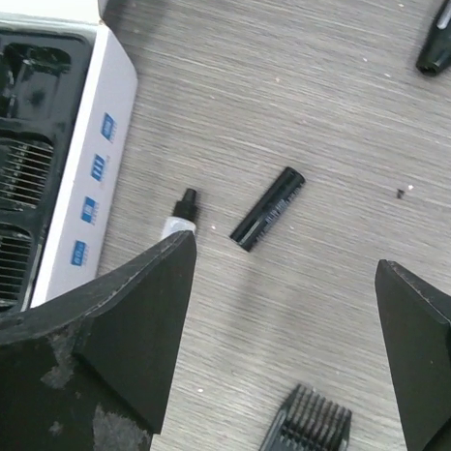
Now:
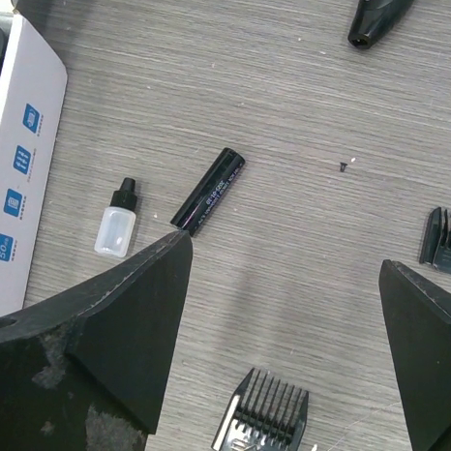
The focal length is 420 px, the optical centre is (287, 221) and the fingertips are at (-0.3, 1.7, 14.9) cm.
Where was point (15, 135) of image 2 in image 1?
[93, 144]
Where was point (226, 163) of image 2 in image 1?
[288, 181]
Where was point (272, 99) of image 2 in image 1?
[334, 119]
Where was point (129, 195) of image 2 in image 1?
[191, 205]
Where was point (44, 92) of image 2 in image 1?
[119, 100]
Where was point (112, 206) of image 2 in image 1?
[175, 216]
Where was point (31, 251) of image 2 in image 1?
[98, 254]
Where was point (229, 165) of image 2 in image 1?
[290, 183]
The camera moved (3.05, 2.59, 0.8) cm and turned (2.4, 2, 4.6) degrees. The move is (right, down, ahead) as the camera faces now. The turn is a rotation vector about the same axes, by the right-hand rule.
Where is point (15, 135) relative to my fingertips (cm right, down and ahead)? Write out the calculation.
In image 1: (93, 144)
Lens distortion: small
Corrected for the turn = (93, 144) rotated by (-2.4, -2, -4.6) degrees = (71, 177)
Parallax in x = 71 - 15 = 56 px
Pixels from centre = 71 - 287 = -216 px
Depth = (focal length * move right - pixels from centre * move ahead) / parallax = (420 * 3.05 - (-216) * 0.8) / 56 = (1281 - (-172.8)) / 56 = 1453.8 / 56 = 26.0 cm
Right of the camera: about -17.1 cm
Down from the camera: about -5.3 cm
Offset = (right, down, depth) - fingertips = (-17.1, -5.3, 26.0) - (-0.3, 1.7, 14.9) = (-16.8, -7.0, 11.1) cm
Would closing now pinch that exact spot? no
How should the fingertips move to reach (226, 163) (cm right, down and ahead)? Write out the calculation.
In image 1: (288, 181)
Lens distortion: small
Corrected for the turn = (288, 181) rotated by (-2.4, -2, -4.6) degrees = (271, 199)
Parallax in x = 271 - 226 = 45 px
Pixels from centre = 271 - 287 = -16 px
Depth = (focal length * move right - pixels from centre * move ahead) / parallax = (420 * 3.05 - (-16) * 0.8) / 45 = (1281 - (-12.8)) / 45 = 1293.8 / 45 = 28.8 cm
Right of the camera = (x - centre x) * depth / focal length = (226 - 287) * 28.8 / 420 = -4.2 cm
Down from the camera = (y - centre y) * depth / focal length = (163 - 221) * 28.8 / 420 = -4.0 cm
Offset = (right, down, depth) - fingertips = (-4.2, -4.0, 28.8) - (-0.3, 1.7, 14.9) = (-3.9, -5.7, 13.9) cm
Would closing now pinch that exact spot? no
